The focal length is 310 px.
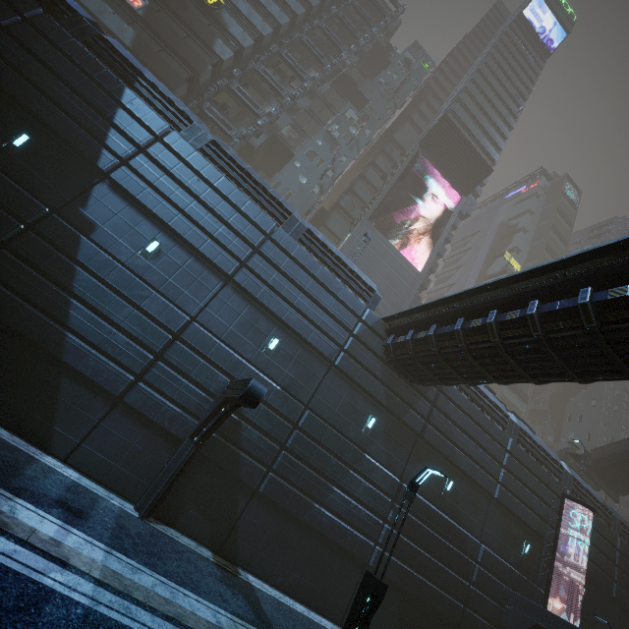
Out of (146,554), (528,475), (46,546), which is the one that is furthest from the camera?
(528,475)

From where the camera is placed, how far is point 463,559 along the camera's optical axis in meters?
15.3

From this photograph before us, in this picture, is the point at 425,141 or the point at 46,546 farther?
the point at 425,141

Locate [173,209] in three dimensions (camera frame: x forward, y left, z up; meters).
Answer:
(12.84, 5.76, 4.27)

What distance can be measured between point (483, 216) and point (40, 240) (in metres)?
88.5

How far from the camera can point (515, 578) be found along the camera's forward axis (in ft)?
54.1

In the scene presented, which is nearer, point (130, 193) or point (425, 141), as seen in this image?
point (130, 193)

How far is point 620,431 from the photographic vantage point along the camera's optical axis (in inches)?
1996

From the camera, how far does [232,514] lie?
11.6 metres

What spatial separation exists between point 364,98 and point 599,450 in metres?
44.6

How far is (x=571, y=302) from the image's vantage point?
28.6ft

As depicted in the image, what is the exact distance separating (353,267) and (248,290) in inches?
249

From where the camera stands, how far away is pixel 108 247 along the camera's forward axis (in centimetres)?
1170

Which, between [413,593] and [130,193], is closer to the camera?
[130,193]

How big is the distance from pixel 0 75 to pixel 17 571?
15.5 meters

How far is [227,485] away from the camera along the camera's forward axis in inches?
462

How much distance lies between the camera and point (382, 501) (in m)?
14.1

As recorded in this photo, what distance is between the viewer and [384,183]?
125 feet

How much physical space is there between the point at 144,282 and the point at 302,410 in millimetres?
8142

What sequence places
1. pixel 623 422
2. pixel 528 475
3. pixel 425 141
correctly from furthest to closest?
1. pixel 623 422
2. pixel 425 141
3. pixel 528 475

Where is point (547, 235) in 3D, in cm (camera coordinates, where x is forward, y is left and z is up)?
(5903, -4381, 1485)

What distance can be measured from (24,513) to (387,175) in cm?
4246

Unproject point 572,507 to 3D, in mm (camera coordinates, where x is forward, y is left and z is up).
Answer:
(19766, -16214, -12137)
